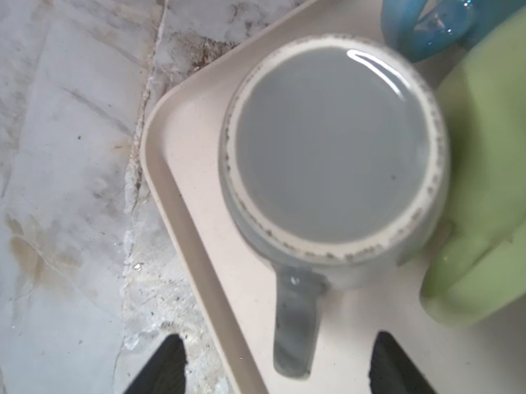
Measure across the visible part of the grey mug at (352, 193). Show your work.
Real size ≈ 5.0 cm
Endpoints: (237, 228), (449, 164)
Size in pixels = √((449 − 237)² + (228 − 164)²) = 221 px
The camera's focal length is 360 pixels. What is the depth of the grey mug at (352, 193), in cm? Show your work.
Distance from the camera = focal length × real size / size in pixels = 360 × 5.0 / 221 = 8.1 cm
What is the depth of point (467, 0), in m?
0.156
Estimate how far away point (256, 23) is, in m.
0.209
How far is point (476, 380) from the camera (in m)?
0.157
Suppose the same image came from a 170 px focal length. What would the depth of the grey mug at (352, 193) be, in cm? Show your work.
Distance from the camera = focal length × real size / size in pixels = 170 × 5.0 / 221 = 3.8 cm
